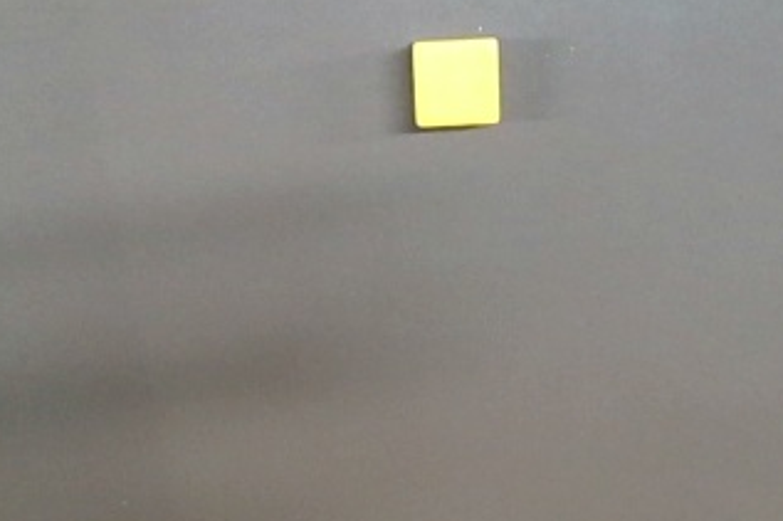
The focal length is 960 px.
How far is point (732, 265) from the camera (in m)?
0.628
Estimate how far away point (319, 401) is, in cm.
65.8
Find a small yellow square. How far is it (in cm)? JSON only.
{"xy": [450, 70], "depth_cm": 58.6}
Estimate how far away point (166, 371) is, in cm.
65.6
